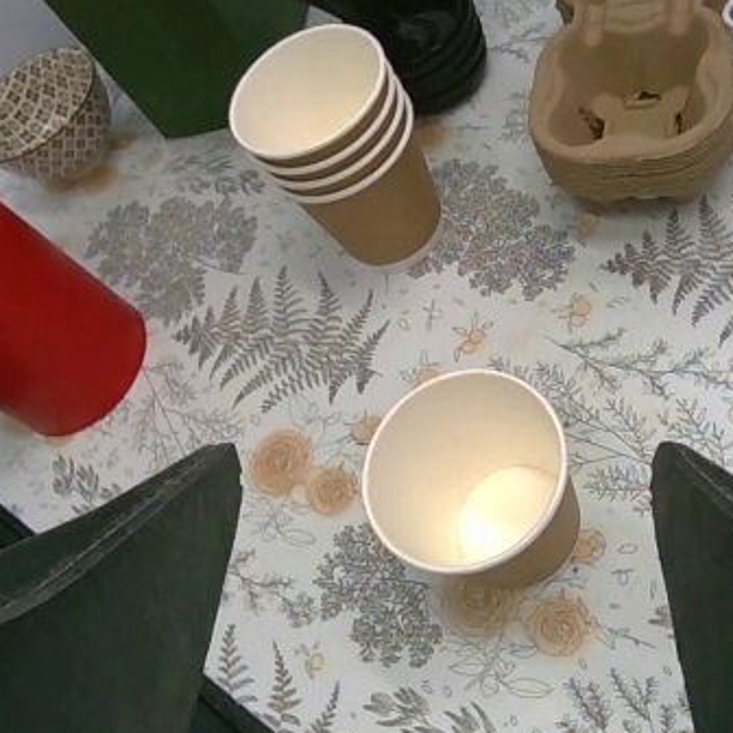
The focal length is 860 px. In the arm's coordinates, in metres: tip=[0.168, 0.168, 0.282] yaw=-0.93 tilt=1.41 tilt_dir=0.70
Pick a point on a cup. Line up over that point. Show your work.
Cup: at (465, 474)
Where the gripper would land: (662, 695)
Gap right in the picture ≈ -0.083 m
Gap up in the picture ≈ 0.106 m
Picture right, in the arm's axes = (cos(yaw), sin(yaw)) = (cos(-0.93), sin(-0.93)) = (0.598, -0.802)
Picture up, in the arm's axes = (-sin(yaw), cos(yaw)) = (0.802, 0.598)
Move = gap right × picture right + gap up × picture up = -0.083 × (0.598, -0.802) + 0.106 × (0.802, 0.598) = (0.035, 0.130) m
New position = tip + move = (0.168, 0.168) + (0.035, 0.130) = (0.203, 0.298) m
Length of the move = √(0.035² + 0.130²) = 0.135 m
Lined up before the move (within 0.02 m)? 0.135 ≥ 0.02, so no
